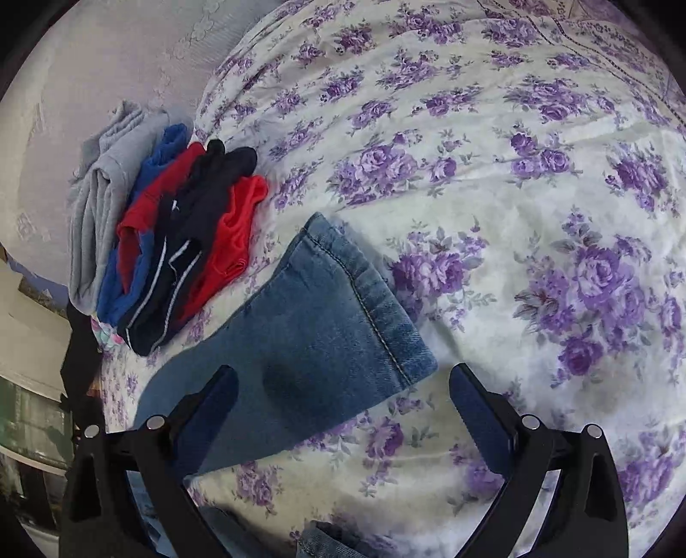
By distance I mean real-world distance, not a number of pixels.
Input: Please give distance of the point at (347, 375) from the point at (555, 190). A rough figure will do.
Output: 15 cm.
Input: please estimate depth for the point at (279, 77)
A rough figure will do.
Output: 30 cm.
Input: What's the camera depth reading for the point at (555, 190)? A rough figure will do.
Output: 10 cm.
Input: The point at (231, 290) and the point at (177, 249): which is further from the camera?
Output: The point at (231, 290).
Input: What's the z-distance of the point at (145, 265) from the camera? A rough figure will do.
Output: 19 cm.
